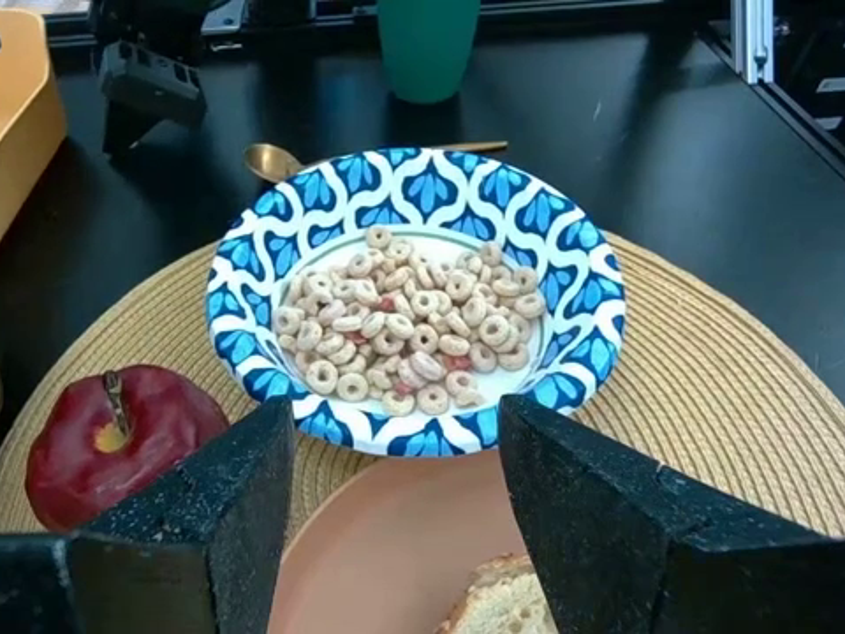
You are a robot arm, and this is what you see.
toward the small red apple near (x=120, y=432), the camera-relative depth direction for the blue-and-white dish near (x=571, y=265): closer
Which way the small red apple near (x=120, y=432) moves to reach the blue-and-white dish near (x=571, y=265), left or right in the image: right.
